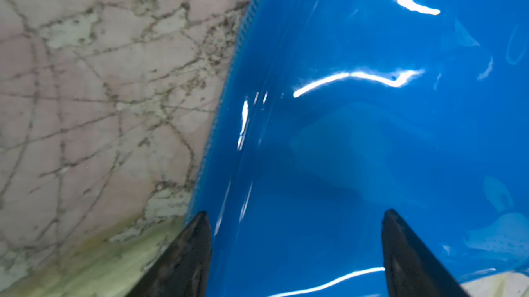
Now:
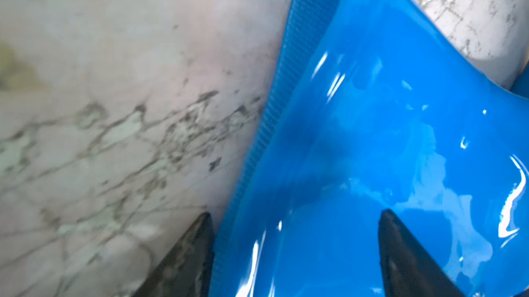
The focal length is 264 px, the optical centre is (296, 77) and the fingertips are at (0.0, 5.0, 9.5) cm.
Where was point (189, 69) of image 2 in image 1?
out of view
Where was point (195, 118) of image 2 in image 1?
[232, 25]
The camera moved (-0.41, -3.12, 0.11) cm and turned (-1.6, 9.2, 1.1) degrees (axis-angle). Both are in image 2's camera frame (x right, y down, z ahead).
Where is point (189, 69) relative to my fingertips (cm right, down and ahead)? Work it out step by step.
Match in image 1: out of view, so can't triangulate
Depth by eye ≈ 8.0 cm
Right of the camera = (x - centre x) · depth / focal length = (189 - 296) · 8.0 / 264 = -3.2 cm
Down from the camera = (y - centre y) · depth / focal length = (69 - 77) · 8.0 / 264 = -0.2 cm
Offset = (right, down, depth) - fingertips = (-3.2, -0.2, 8.0) - (0.0, 5.0, 9.5) = (-3.2, -5.2, -1.5) cm
Would the fingertips close on that exact spot? no
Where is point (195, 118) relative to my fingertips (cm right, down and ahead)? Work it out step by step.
Match in image 1: (232, 25)
Lens distortion: small
With the camera's turn undone = (232, 25) rotated by (1.6, -9.2, -1.1) degrees = (183, 16)
Disparity in y = 16 - 118 = -102 px
Pixels from centre = 16 - 77 = -61 px
Depth = (focal length · move down - pixels from centre · move ahead) / disparity = (264 · (-3.12) - (-61) · 0.11) / (-102) = (-823.68 - (-6.71)) / (-102) = -816.97 / (-102) = 8.0 cm
Right of the camera = (x - centre x) · depth / focal length = (195 - 296) · 8.0 / 264 = -3.1 cm
Down from the camera = (y - centre y) · depth / focal length = (118 - 77) · 8.0 / 264 = 1.2 cm
Offset = (right, down, depth) - fingertips = (-3.1, 1.2, 8.0) - (0.0, 5.0, 9.5) = (-3.1, -3.8, -1.5) cm
Would the fingertips close on that exact spot? no
